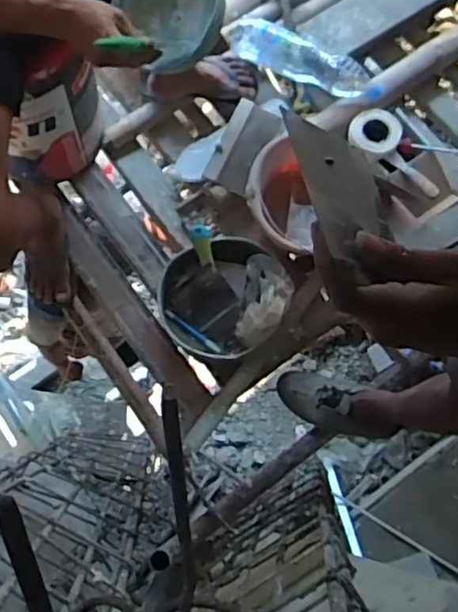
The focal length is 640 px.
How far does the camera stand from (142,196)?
1.431 m

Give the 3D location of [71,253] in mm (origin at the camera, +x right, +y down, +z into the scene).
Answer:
(-344, -113, 1376)

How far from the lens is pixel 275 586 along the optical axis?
119.4 centimetres

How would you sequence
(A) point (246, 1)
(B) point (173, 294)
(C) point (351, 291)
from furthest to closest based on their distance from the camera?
(A) point (246, 1), (B) point (173, 294), (C) point (351, 291)

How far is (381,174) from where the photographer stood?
1364mm

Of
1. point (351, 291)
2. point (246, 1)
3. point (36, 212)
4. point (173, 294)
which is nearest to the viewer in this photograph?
point (351, 291)

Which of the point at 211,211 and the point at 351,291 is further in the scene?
the point at 211,211

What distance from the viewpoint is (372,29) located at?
4.872ft

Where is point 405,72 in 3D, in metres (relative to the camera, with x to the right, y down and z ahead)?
(0.391, -0.518, 1.440)

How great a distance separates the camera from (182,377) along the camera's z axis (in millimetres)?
1334

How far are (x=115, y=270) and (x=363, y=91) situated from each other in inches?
26.43

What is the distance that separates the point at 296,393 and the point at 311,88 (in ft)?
2.284

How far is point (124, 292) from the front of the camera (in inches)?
53.63

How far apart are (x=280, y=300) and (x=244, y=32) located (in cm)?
61.6

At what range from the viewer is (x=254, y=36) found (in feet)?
4.574

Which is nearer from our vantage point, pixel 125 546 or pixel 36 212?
pixel 36 212

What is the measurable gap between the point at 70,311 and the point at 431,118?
93.4 cm

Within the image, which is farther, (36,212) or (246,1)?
(246,1)

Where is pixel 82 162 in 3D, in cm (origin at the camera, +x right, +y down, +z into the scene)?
(-32.9, -32.1, 141.9)

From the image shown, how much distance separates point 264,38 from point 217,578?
1143 mm

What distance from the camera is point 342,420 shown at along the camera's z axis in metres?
1.262

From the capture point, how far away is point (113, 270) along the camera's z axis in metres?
1.380

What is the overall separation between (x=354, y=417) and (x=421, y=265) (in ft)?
3.118
